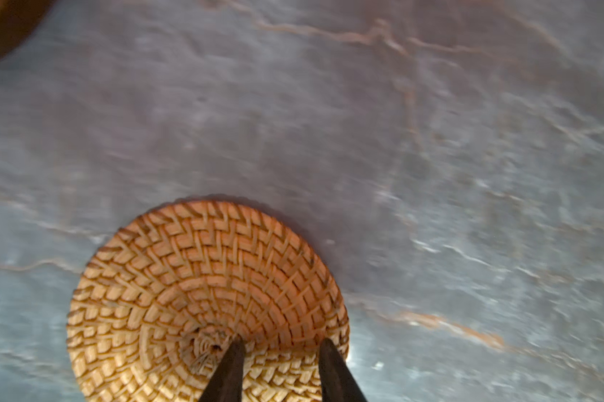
the orange coaster at 200,285 alignment move from the tool axis (m; use signs: + is right and down)	[-0.029, -0.026]
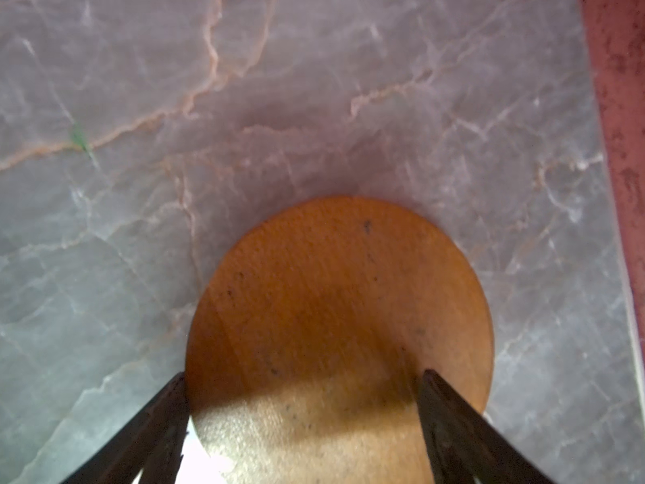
the wooden disc at 337,293 alignment move from the tool axis (m; positive means right and down)	[+0.013, -0.031]
